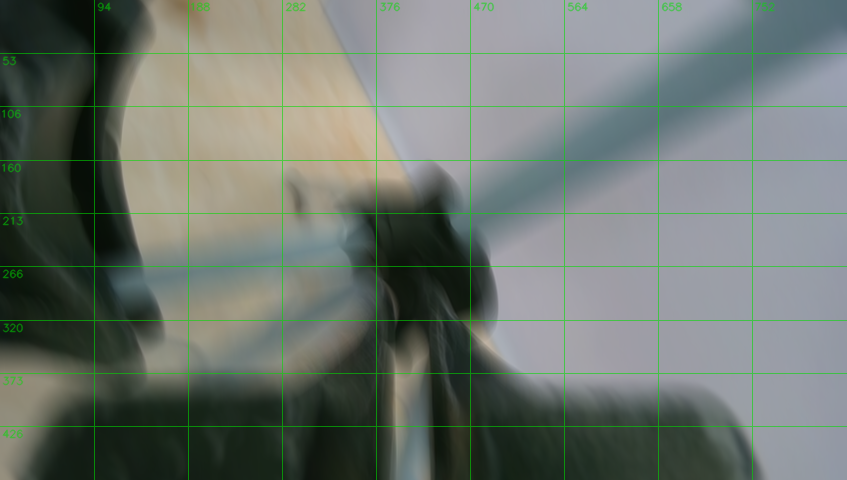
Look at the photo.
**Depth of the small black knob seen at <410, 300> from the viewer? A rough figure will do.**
13 centimeters.

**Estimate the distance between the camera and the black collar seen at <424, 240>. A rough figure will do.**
14 centimeters.

